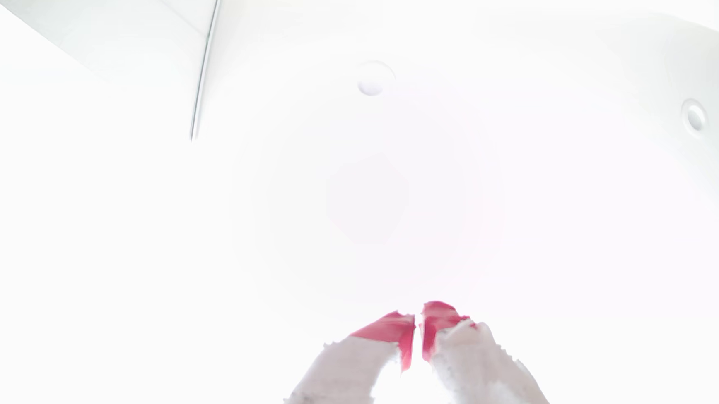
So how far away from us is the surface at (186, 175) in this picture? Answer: The scene depth at the surface at (186, 175) is 0.385 metres.
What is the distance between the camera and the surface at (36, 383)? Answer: In this image, the depth of the surface at (36, 383) is roughly 0.413 metres.
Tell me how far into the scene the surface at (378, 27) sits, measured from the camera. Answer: The distance from the camera to the surface at (378, 27) is 0.365 metres.
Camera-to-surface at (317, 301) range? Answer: As far as I can tell, the surface at (317, 301) is 0.381 metres from the camera.
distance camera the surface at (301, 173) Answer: The distance from the camera to the surface at (301, 173) comes out to 0.377 metres.
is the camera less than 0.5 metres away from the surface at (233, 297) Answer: yep
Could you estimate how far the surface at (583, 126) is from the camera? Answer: From the lens, the surface at (583, 126) is about 0.355 metres away.
